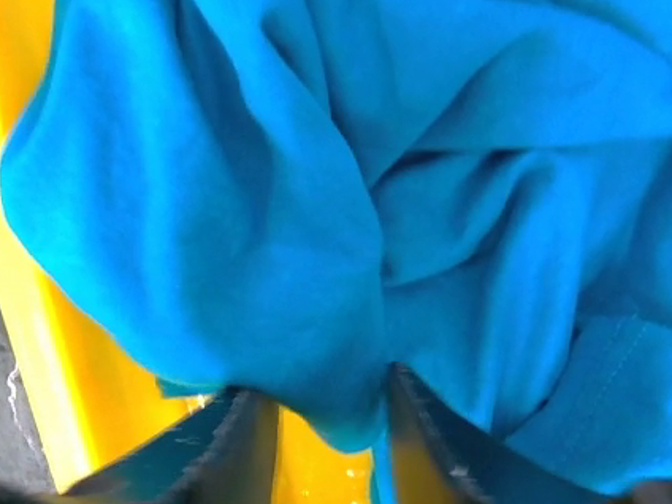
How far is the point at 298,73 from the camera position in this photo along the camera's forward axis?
0.417ft

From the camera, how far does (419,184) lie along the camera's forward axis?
0.519 feet

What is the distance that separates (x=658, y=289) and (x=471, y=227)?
5.0 centimetres

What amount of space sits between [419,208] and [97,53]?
8.2 cm

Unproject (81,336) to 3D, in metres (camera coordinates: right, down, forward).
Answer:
(-0.058, 0.019, 0.141)

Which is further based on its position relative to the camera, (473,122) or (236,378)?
(473,122)

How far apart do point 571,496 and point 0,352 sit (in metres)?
0.192

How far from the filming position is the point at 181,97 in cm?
12.2

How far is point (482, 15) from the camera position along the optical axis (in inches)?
5.13

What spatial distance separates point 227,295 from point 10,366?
0.119 m

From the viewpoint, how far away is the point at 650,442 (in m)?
0.131

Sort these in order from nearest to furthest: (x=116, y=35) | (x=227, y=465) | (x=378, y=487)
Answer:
(x=227, y=465) → (x=116, y=35) → (x=378, y=487)

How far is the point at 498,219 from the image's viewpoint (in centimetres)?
16.1

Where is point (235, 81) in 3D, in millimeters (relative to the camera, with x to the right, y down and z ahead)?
(-20, -34, 125)

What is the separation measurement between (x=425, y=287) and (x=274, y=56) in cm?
7.8

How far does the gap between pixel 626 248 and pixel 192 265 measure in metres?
0.114

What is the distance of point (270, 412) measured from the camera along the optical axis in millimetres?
122

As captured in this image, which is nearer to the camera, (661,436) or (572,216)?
(661,436)

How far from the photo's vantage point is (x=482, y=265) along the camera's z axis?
16.8 cm

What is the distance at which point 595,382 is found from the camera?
5.94 inches

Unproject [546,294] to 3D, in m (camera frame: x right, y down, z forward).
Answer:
(0.054, 0.011, 0.159)

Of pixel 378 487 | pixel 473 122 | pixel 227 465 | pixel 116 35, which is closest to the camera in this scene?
pixel 227 465

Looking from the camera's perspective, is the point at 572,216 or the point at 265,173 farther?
the point at 572,216
